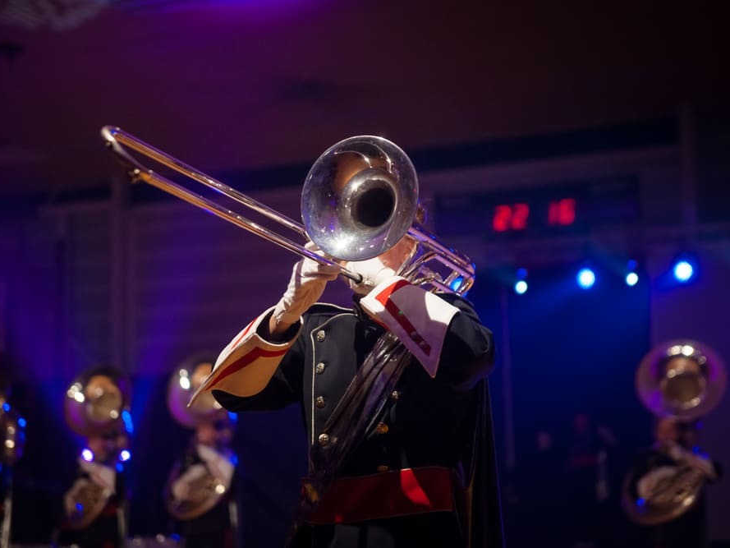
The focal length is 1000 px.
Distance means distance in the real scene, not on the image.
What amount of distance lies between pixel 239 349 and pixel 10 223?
28.1 feet

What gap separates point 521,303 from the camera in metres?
8.68

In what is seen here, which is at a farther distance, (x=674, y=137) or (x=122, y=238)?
(x=122, y=238)

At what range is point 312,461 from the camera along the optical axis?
2451mm

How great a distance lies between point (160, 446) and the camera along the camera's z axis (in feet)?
28.9

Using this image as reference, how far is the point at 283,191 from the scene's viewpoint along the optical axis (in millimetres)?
9369

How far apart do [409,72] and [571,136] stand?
1.99 meters

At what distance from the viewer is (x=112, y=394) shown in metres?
7.83

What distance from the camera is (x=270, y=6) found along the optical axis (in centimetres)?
615

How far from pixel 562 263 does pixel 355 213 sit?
6162 millimetres

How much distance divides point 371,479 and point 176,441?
668cm

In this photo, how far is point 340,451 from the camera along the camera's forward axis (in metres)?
2.42

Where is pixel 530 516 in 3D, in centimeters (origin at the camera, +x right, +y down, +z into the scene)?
(138, 202, 836)

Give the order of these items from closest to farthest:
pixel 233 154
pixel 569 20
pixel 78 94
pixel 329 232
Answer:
1. pixel 329 232
2. pixel 569 20
3. pixel 78 94
4. pixel 233 154

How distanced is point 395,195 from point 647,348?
6170 millimetres

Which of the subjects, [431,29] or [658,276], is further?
[658,276]

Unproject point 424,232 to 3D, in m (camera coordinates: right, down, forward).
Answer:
(0.16, -0.11, 2.65)

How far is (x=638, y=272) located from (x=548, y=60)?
209cm

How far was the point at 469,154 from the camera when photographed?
8928mm

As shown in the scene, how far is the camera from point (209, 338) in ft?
31.3

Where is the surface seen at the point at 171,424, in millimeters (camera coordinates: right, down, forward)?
(-1699, 1318, 8808)

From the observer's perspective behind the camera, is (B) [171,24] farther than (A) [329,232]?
Yes

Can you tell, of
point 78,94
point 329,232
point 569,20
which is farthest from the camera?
point 78,94
